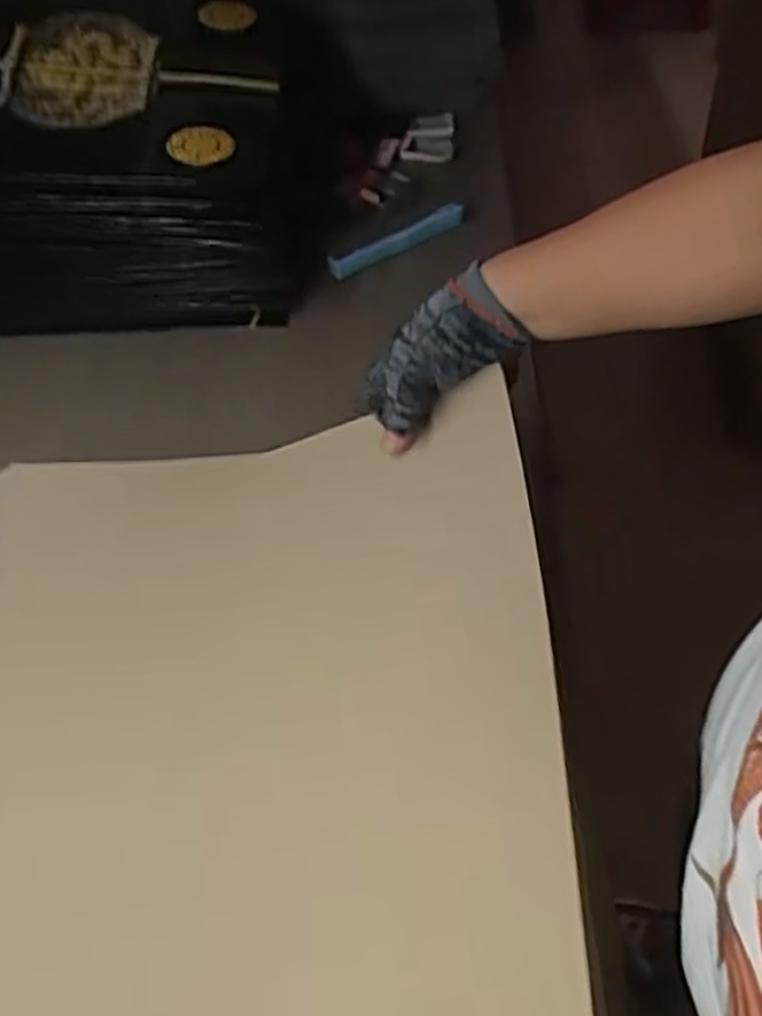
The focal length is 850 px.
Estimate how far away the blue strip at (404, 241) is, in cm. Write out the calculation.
Edge pixels: (329, 272), (465, 210)
Physical size ≈ 14.5 cm
Size in pixels = √((465 − 329)² + (272 − 210)²) = 149 px
Distance = focal length × physical size ÷ size in pixels = 850 × 14.5 ÷ 149 = 82.7 cm
